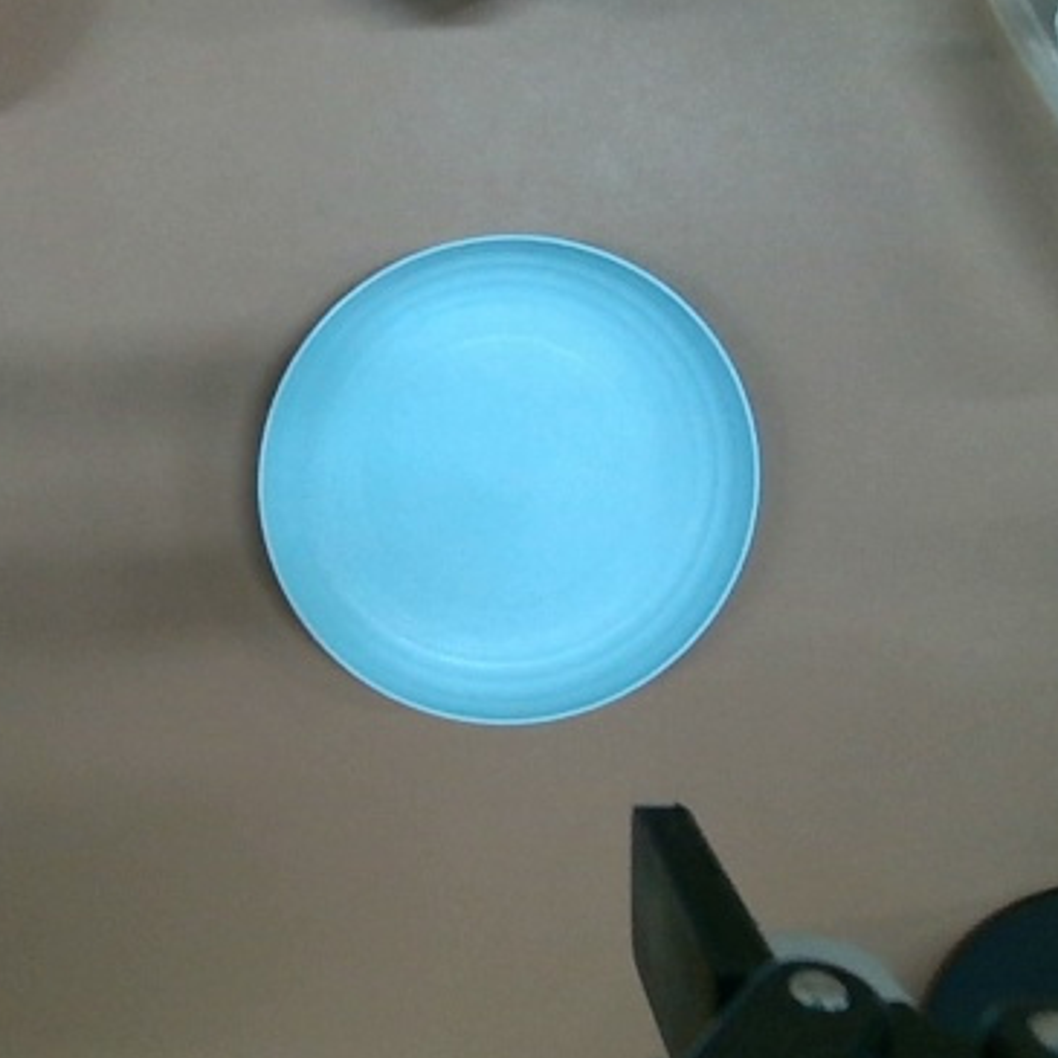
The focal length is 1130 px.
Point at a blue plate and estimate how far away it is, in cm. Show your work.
Location: (508, 444)
Opposite edges: (335, 653), (683, 304)
Span in the image = sqrt((683 - 335)**2 + (653 - 304)**2) = 493 px
Actual span ~ 20.1 cm
Distance = focal length * actual span / span in the image = 1130 * 20.1 / 493 = 46.1 cm
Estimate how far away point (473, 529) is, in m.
0.47
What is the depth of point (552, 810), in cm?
49.0
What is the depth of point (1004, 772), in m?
0.49
